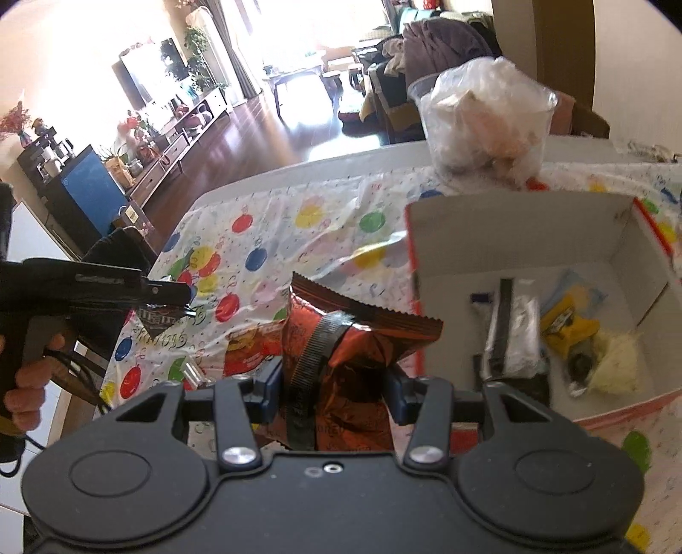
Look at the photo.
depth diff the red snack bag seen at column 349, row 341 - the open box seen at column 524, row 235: -18.5cm.
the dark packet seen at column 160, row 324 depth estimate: 23.8cm.
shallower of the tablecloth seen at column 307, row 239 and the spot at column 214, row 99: The tablecloth seen at column 307, row 239.
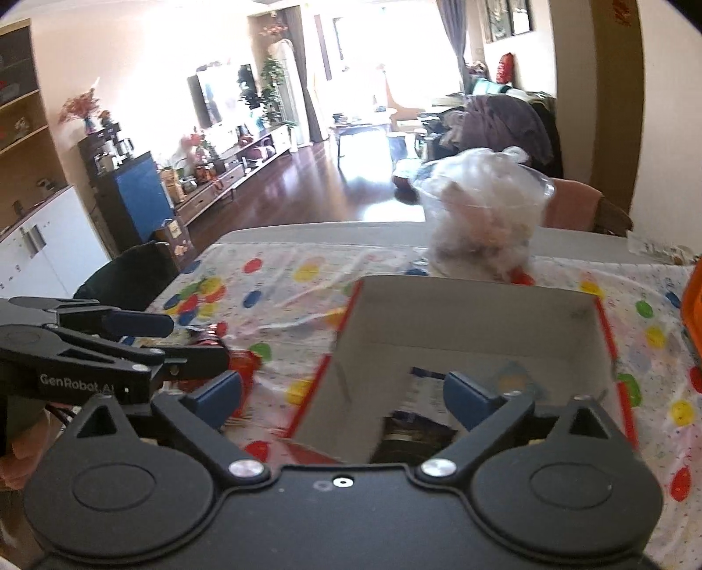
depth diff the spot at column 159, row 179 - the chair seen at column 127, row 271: 141.6cm.
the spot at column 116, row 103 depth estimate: 184.6cm.
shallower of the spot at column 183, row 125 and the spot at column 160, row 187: The spot at column 160, row 187.
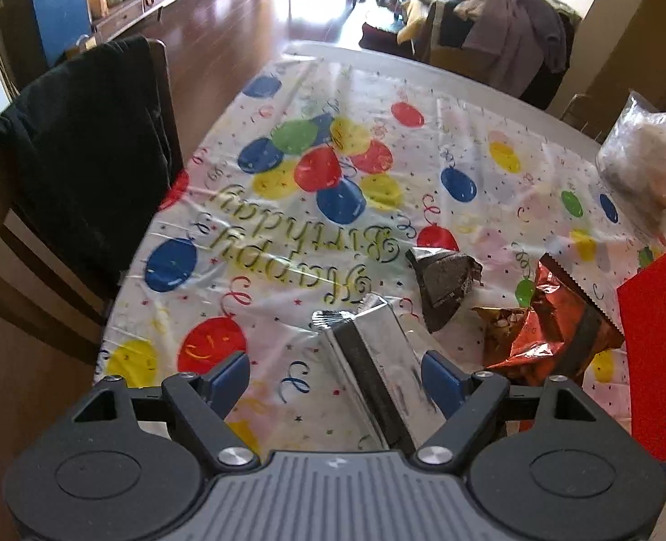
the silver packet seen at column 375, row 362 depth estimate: 19.4cm.
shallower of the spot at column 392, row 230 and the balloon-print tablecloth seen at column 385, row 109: The spot at column 392, row 230.
